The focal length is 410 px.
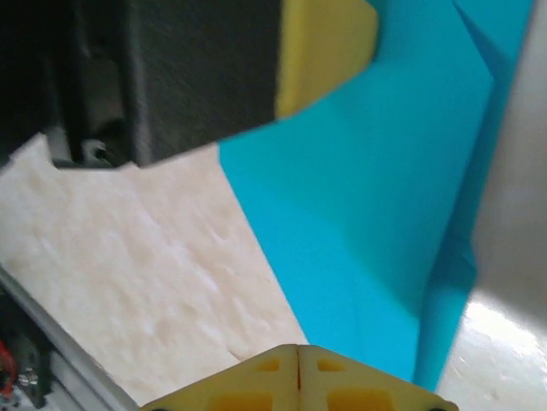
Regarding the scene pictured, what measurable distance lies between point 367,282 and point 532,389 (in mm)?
53

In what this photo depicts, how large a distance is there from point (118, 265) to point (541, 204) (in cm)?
20.4

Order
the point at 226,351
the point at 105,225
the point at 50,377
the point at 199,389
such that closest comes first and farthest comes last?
the point at 199,389 → the point at 226,351 → the point at 105,225 → the point at 50,377

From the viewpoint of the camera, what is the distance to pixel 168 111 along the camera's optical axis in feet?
0.294

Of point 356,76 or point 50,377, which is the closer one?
point 356,76

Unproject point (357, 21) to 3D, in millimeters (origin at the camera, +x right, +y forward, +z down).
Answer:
(21, 101, -46)

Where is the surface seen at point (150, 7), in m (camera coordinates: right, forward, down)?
(-0.023, 0.079, -0.038)

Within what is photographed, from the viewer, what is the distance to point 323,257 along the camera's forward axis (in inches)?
5.50

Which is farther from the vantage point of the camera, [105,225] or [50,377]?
[50,377]

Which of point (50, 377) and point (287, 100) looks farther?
point (50, 377)

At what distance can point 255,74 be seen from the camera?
8.9 centimetres

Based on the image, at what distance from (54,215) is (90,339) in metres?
0.084

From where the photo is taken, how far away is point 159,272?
0.204m

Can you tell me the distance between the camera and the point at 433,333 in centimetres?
11.9

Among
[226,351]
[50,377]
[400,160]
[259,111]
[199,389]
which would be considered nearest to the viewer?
[199,389]

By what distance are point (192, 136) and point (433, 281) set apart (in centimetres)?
7.9

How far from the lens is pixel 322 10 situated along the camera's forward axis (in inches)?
3.51

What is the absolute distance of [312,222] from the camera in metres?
0.140

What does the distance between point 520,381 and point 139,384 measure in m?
0.204

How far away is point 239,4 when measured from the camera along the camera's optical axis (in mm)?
82

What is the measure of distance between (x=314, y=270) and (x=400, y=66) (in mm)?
72

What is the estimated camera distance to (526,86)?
0.094 m

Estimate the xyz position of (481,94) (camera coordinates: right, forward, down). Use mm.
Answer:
(52, 100, -28)
